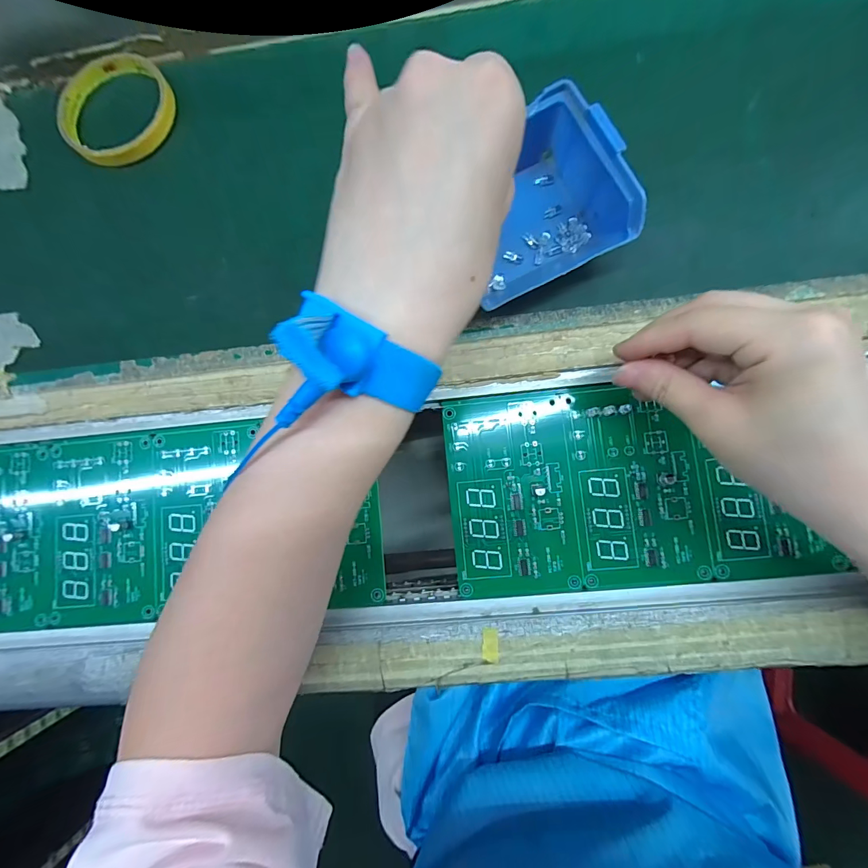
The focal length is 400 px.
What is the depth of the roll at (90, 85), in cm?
29.6
